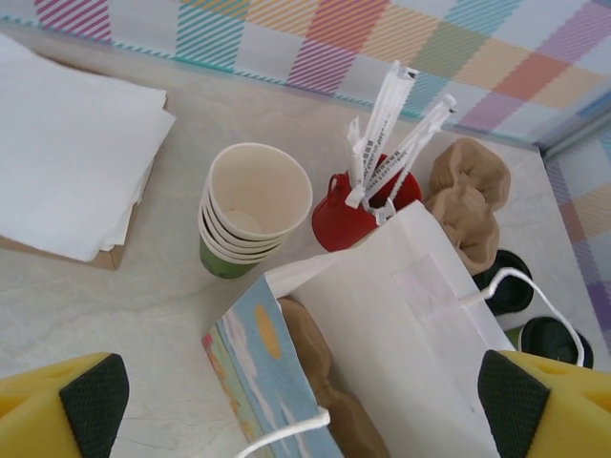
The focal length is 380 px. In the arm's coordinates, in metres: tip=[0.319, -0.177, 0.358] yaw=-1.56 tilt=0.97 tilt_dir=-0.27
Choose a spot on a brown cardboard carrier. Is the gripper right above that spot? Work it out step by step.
Brown cardboard carrier: at (320, 367)
Where the gripper would land: (176, 405)
Offset right in the image ≈ 0.135 m
Offset up in the image ≈ 0.035 m
Image right, in the arm's axes = (cos(yaw), sin(yaw)) = (cos(-1.56), sin(-1.56)) = (0.011, -1.000)
Image up, in the arm's axes = (-sin(yaw), cos(yaw)) = (1.000, 0.011)
Move = offset right · image right + offset up · image up = 0.135 · (0.011, -1.000) + 0.035 · (1.000, 0.011) = (0.036, -0.135) m
Goal = tip + move = (0.319, -0.177) + (0.036, -0.135) = (0.355, -0.312) m
Length of the move = √(0.036² + (-0.135)²) = 0.140 m
Lined up (within 0.02 m)? 0.140 ≥ 0.02, so no
